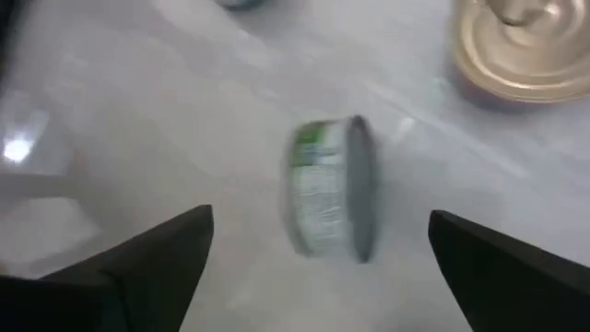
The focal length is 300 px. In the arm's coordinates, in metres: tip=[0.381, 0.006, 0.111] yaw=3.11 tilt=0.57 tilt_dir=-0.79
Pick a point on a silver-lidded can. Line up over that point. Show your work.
Silver-lidded can: at (330, 201)
Where the gripper would land: (354, 207)
Gap right in the image ≈ -0.010 m
Gap up in the image ≈ 0.003 m
Image right, in the arm's axes = (cos(yaw), sin(yaw)) = (cos(3.11), sin(3.11)) = (-1.000, 0.032)
Image up, in the arm's axes = (-sin(yaw), cos(yaw)) = (-0.032, -1.000)
Move = gap right * image right + gap up * image up = -0.010 * (-1.000, 0.032) + 0.003 * (-0.032, -1.000) = (0.010, -0.003) m
Goal = tip + move = (0.381, 0.006) + (0.010, -0.003) = (0.391, 0.003) m
Distance to move = sqrt(0.010^2 + (-0.003)^2) = 0.010 m
Lined up to begin with (within 0.02 m)? 0.010 < 0.02, so yes
